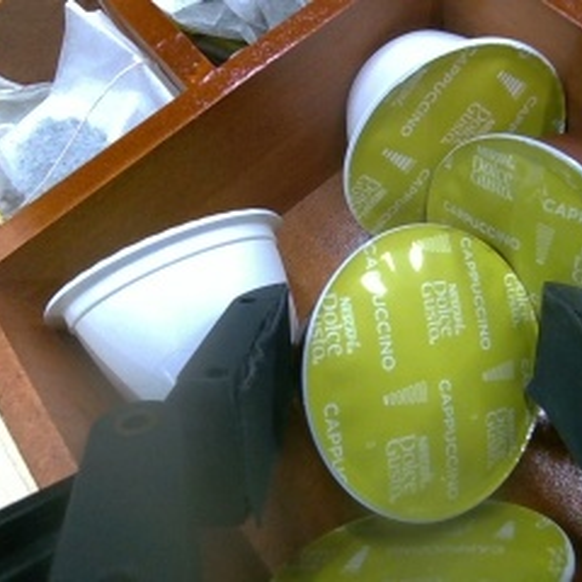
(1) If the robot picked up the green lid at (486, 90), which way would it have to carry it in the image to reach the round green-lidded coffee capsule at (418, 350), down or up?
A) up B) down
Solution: B
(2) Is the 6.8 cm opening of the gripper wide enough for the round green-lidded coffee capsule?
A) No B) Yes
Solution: B
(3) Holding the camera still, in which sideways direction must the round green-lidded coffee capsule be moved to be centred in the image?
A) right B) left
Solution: B
